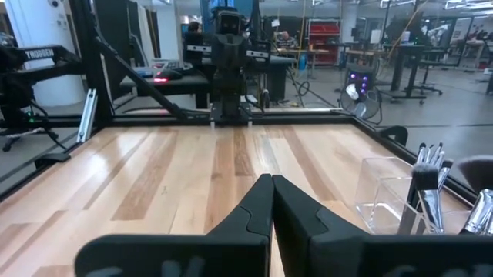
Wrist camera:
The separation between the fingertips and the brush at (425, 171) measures 20.8 cm.
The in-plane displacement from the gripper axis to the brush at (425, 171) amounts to 16.1 cm to the right and 5.8 cm down.
